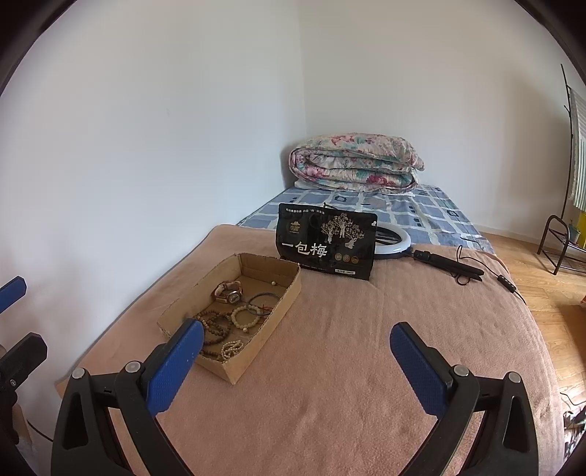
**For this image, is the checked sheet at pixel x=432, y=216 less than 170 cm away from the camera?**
yes

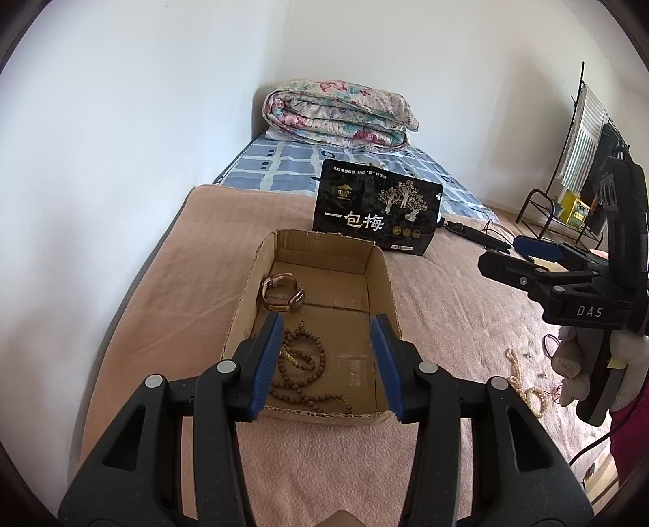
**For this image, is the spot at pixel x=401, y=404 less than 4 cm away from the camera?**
no

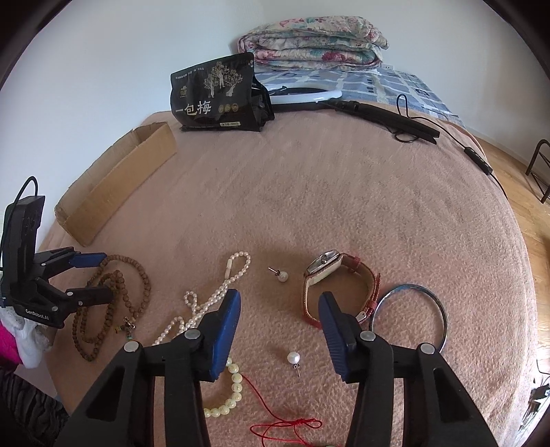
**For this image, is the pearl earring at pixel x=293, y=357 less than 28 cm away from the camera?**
yes

